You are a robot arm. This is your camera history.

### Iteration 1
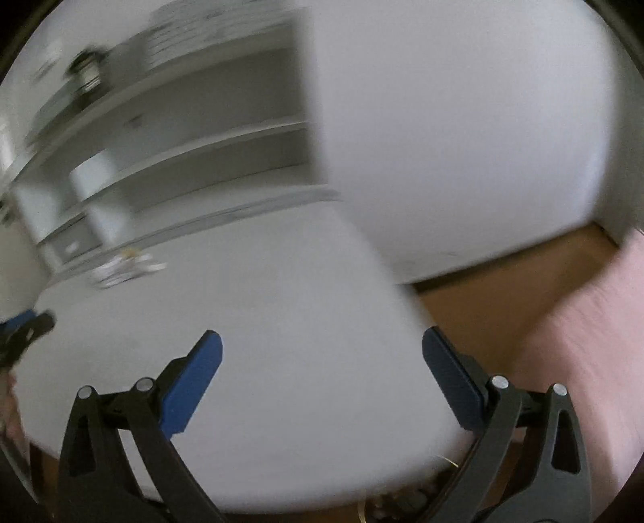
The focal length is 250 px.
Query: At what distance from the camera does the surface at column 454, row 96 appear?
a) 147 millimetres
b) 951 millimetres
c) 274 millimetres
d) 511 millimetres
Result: d
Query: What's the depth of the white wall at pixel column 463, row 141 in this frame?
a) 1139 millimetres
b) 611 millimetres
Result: b
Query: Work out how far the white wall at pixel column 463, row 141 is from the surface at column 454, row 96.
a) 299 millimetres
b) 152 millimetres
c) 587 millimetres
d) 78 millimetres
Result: b
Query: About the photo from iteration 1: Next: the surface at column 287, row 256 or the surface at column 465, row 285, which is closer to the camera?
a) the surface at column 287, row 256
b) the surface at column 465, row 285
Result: a

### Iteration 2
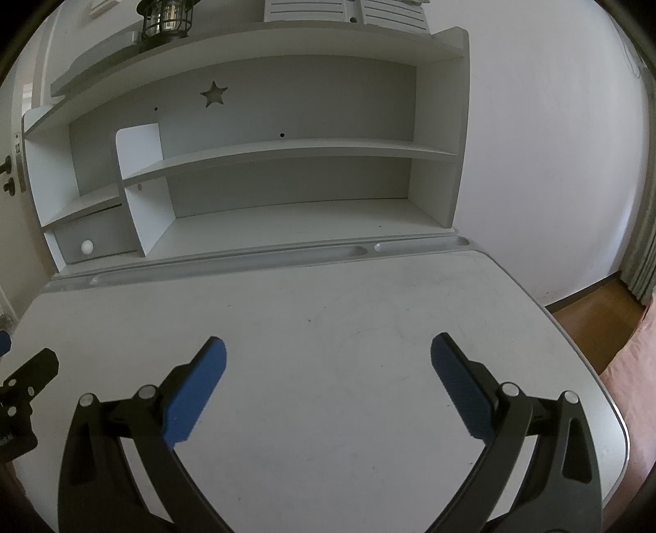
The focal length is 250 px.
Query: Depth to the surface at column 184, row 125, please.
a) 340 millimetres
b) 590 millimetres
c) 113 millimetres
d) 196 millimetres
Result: a
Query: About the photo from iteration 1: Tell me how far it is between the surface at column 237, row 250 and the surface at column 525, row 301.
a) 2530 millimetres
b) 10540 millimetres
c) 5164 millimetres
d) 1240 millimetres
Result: d
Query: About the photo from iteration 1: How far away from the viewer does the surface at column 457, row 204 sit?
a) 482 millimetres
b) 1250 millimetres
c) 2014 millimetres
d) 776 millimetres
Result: d
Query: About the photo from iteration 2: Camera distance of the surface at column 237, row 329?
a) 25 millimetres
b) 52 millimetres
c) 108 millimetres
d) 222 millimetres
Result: d
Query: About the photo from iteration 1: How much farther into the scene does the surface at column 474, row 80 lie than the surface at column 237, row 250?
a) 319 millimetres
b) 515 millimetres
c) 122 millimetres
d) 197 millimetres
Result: c
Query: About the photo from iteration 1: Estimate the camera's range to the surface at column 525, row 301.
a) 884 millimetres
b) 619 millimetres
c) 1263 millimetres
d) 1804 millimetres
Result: a
